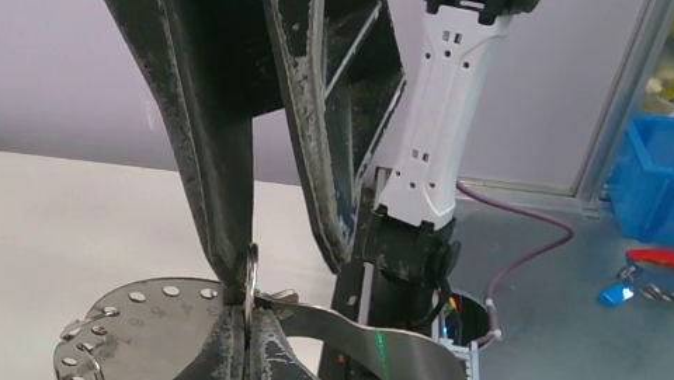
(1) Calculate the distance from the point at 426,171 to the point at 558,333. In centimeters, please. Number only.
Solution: 27.1
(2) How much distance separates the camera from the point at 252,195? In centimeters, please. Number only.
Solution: 15.5
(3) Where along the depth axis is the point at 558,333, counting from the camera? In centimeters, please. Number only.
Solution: 69.2
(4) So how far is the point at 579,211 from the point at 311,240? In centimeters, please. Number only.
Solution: 38.6
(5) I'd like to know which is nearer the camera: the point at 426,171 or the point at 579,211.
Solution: point at 426,171
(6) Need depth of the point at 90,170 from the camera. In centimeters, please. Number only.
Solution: 91.0
